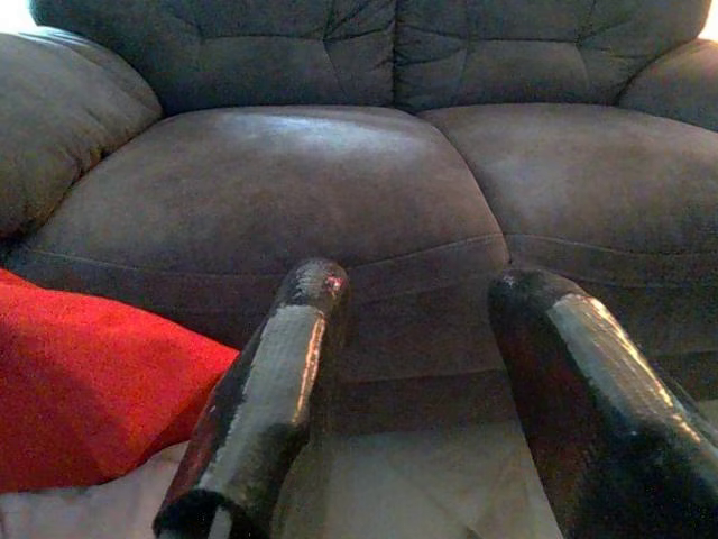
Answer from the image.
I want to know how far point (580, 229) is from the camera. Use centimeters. 52.5 centimeters or so.
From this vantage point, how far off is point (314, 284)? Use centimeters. It's about 8.2 centimeters away.
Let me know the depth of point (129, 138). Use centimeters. Looks like 65.3 centimeters.
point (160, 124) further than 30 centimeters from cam Yes.
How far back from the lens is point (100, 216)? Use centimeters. 46.7 centimeters or so.
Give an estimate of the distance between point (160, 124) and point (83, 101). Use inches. Just about 6.5 inches.
